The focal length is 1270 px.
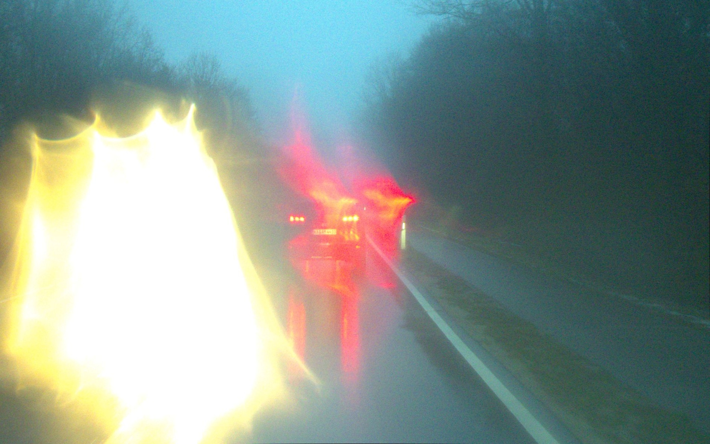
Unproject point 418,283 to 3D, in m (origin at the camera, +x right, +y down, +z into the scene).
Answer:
(1.19, 1.18, 22.77)

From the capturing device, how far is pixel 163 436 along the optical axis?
27.0ft

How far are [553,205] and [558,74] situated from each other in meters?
4.92

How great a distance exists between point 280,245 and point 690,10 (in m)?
10.4

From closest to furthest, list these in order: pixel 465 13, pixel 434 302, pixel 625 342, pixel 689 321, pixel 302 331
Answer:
pixel 625 342, pixel 689 321, pixel 434 302, pixel 302 331, pixel 465 13

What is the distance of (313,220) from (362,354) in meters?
2.84

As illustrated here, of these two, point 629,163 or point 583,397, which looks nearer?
point 583,397

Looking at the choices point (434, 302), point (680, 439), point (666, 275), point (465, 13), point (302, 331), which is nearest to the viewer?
point (680, 439)

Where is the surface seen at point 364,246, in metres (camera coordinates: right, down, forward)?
(0.23, 0.57, 25.43)

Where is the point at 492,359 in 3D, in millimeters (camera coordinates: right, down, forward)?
(1299, 1306, 11751)

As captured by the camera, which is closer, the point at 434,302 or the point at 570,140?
the point at 434,302

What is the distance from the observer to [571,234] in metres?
48.2

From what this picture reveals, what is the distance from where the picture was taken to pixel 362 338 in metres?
25.4

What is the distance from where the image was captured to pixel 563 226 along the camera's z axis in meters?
48.2

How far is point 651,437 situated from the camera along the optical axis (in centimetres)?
874

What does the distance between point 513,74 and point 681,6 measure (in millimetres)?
21348

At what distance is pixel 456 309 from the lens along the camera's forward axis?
1821 centimetres

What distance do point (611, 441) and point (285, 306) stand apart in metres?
17.2

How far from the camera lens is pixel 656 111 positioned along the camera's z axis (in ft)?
115

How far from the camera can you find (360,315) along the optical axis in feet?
83.5

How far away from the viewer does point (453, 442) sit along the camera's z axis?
26.5 ft

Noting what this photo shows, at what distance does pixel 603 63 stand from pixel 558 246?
11.7 m

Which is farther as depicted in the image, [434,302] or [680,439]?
[434,302]
